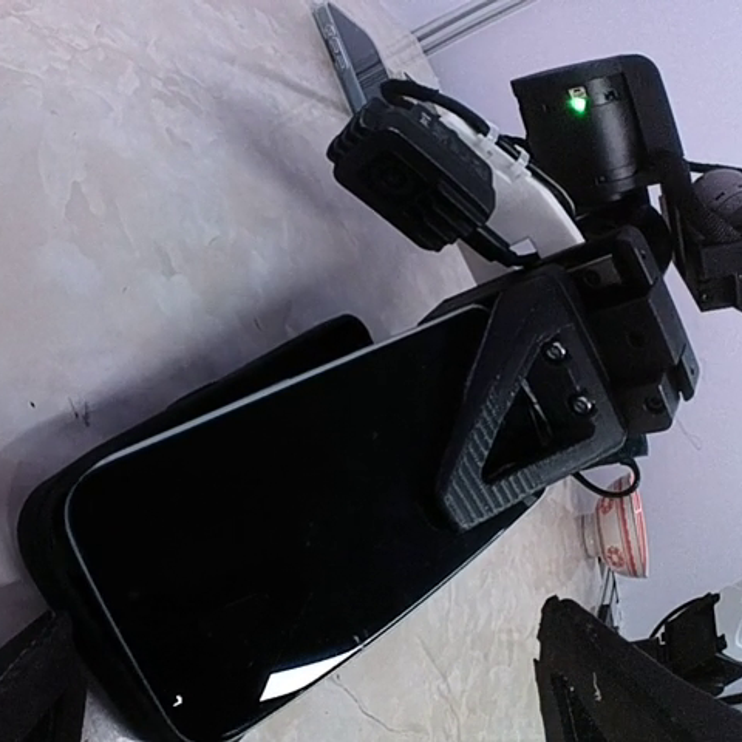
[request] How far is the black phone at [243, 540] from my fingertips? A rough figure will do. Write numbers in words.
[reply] Three centimetres
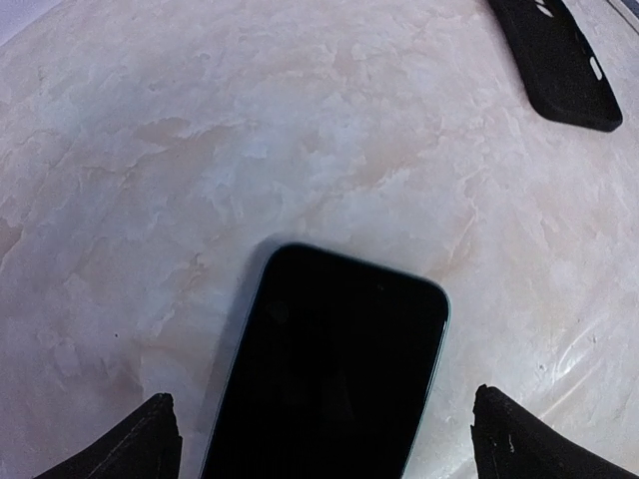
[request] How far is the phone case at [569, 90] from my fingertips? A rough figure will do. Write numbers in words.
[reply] Twenty-two centimetres
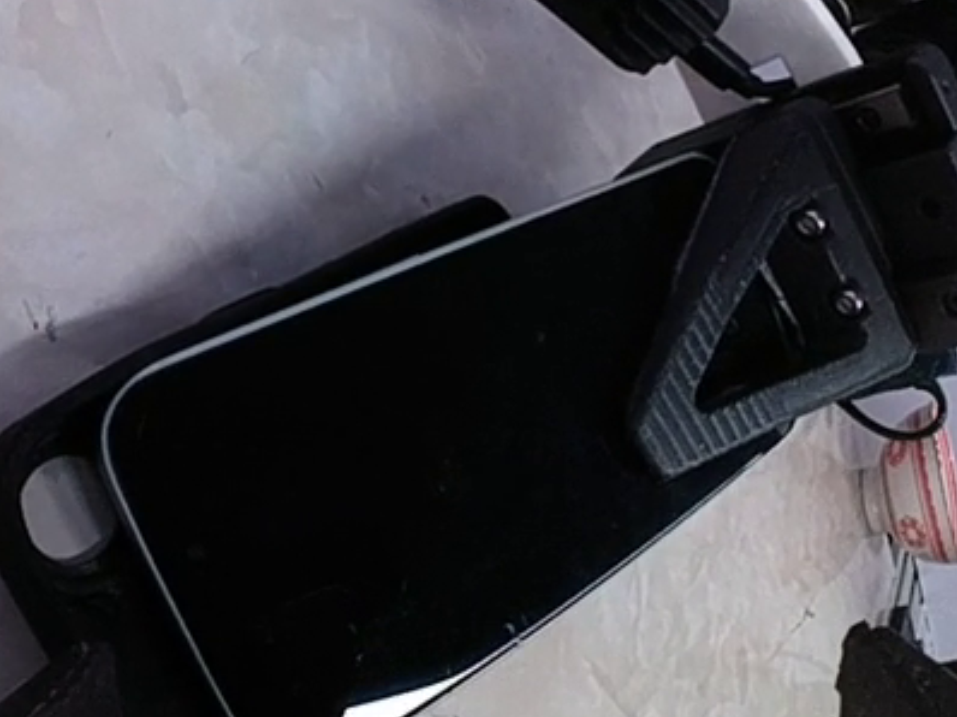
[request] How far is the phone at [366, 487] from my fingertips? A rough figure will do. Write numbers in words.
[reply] Four centimetres
